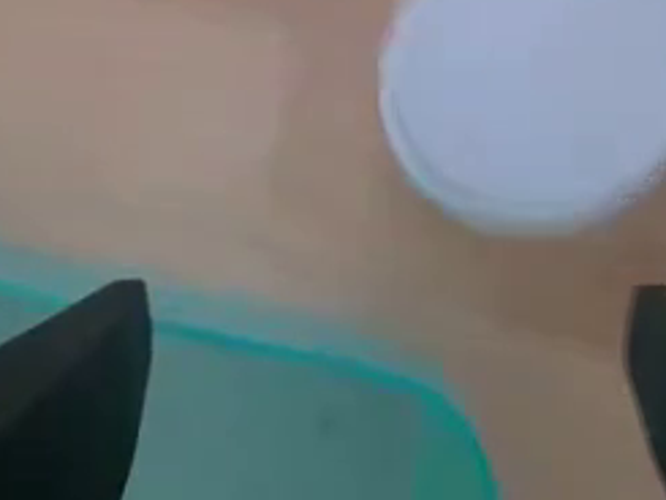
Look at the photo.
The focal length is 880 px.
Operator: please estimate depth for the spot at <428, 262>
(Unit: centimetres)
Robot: approximately 17.4 cm
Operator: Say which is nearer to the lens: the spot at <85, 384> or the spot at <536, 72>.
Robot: the spot at <85, 384>
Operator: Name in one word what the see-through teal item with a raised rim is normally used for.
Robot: Storage
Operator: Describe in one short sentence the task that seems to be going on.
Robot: A gripper seems to be moving over a table to handle a white round object near a teal container.
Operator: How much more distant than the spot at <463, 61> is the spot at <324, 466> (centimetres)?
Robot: approximately 7.2 cm
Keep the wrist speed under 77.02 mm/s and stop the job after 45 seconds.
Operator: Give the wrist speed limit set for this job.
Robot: 77.02 mm/s
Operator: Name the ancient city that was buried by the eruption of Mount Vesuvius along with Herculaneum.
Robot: Pompeii
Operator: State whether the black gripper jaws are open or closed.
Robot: Open
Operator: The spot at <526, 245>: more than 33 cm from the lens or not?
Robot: nope
